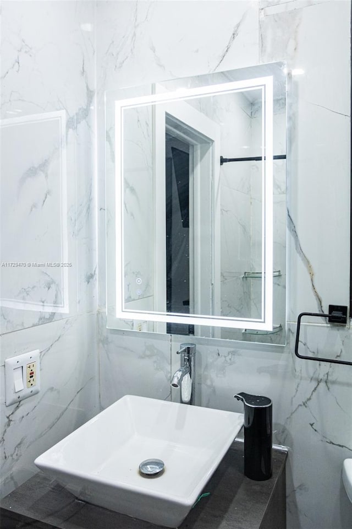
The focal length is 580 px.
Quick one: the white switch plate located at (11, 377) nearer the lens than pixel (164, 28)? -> Yes
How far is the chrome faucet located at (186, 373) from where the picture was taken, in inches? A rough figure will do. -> 57
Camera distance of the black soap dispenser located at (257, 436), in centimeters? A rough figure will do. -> 132
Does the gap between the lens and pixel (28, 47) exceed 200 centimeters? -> No
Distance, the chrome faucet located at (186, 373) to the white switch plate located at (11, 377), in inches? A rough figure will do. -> 17
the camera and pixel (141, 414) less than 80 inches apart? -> Yes
